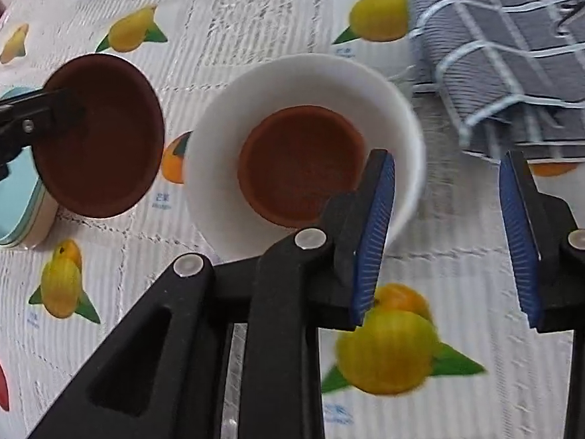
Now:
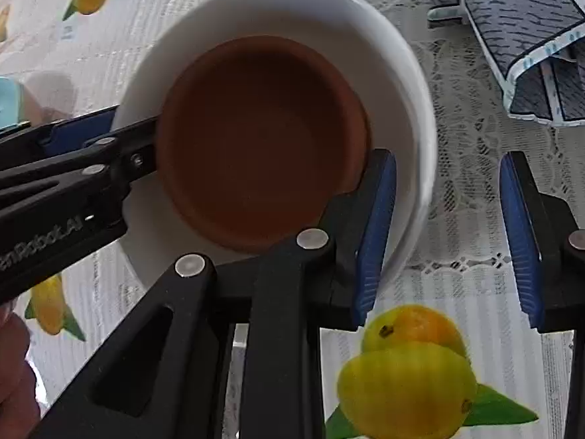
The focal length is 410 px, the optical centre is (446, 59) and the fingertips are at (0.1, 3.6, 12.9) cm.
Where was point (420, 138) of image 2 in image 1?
[409, 168]
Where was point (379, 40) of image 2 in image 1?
[387, 98]
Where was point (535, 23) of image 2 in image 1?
[483, 95]
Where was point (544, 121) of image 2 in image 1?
[489, 159]
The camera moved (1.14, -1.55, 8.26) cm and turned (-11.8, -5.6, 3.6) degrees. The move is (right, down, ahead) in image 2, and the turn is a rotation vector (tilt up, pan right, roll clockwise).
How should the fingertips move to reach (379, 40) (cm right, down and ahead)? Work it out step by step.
Same point in image 1: (387, 98)
Lens distortion: small
Corrected for the turn = (387, 98) rotated by (11.8, 5.6, -3.6) degrees = (427, 16)
Shift in x = 427 − 379 = 48 px
Pixels from centre = 427 − 446 = -19 px
Depth = (focal length × move right − pixels from centre × move ahead) ÷ shift = (410 × 1.14 − (-19) × 8.26) ÷ 48 = (467.4 − (-156.94)) ÷ 48 = 624.34 ÷ 48 = 13.0 cm
Right of the camera = (x − centre x) × depth ÷ focal length = (379 − 446) × 13.0 ÷ 410 = -2.1 cm
Down from the camera = (y − centre y) × depth ÷ focal length = (40 − 59) × 13.0 ÷ 410 = -0.6 cm
From the fingertips = (right, down, depth) − fingertips = (-2.1, -0.6, 13.0) − (0.1, 3.6, 12.9) = (-2.2, -4.2, 0.1) cm
Between the fingers? no
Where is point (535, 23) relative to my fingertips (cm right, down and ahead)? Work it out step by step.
Same point in image 1: (483, 95)
Lens distortion: too large to triangulate
Depth by eye ≈ 12.0 cm
Right of the camera = (x − centre x) × depth ÷ focal length = (535 − 446) × 12.0 ÷ 410 = 2.6 cm
Down from the camera = (y − centre y) × depth ÷ focal length = (23 − 59) × 12.0 ÷ 410 = -1.1 cm
From the fingertips = (right, down, depth) − fingertips = (2.6, -1.1, 12.0) − (0.1, 3.6, 12.9) = (2.5, -4.7, -0.9) cm
Between the fingers? no
